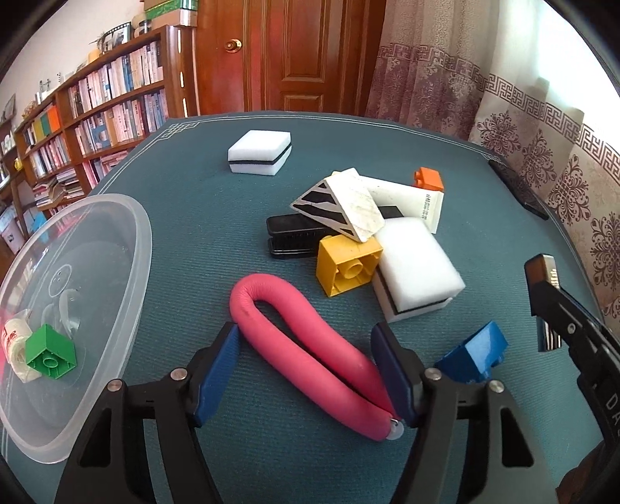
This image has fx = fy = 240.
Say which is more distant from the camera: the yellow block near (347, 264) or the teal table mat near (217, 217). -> the teal table mat
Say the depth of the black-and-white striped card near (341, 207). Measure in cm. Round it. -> 12 centimetres
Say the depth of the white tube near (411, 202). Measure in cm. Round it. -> 18 centimetres
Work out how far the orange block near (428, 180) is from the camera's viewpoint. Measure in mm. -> 179 millimetres
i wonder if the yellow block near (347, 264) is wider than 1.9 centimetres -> yes
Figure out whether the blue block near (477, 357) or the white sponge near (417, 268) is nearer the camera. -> the blue block
